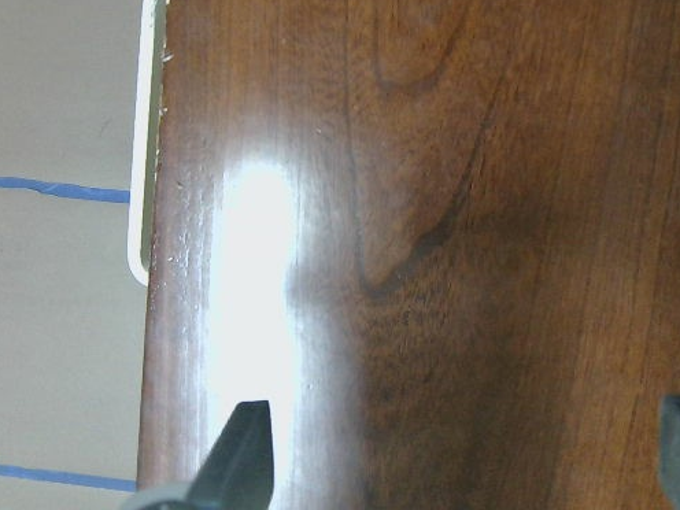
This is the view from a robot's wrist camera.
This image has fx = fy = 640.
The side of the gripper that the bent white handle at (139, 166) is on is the left.
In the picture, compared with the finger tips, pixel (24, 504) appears lower.
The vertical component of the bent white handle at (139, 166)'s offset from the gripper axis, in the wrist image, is 0.035 metres up.
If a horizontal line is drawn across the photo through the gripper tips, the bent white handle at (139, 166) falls above it.
